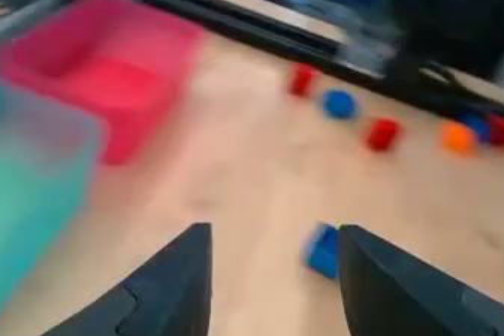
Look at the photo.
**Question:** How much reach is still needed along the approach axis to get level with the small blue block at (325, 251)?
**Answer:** around 22.9 centimetres

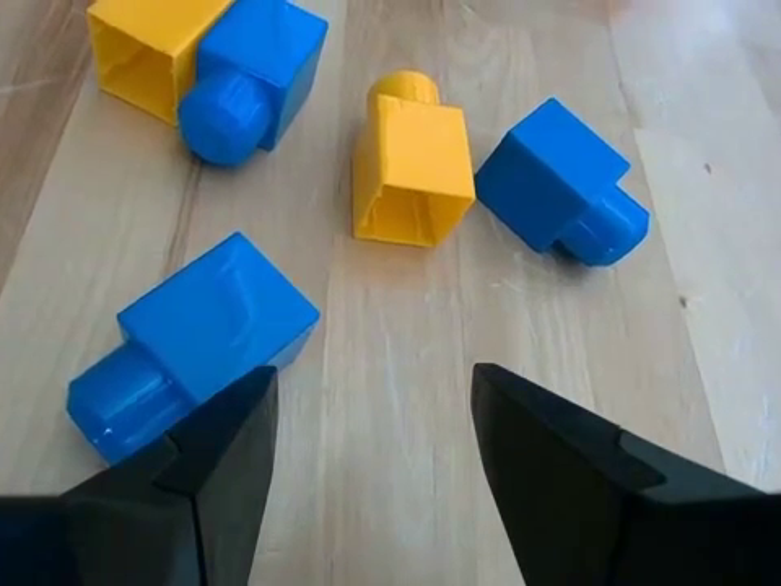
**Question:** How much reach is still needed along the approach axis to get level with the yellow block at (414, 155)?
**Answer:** around 7.2 centimetres

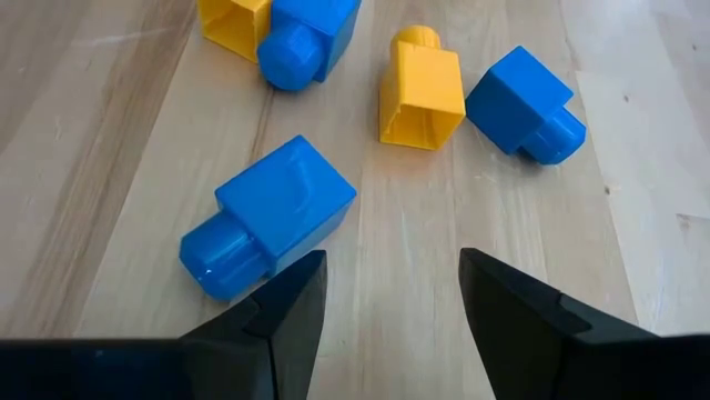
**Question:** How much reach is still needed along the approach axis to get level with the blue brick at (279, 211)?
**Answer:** around 1.5 centimetres

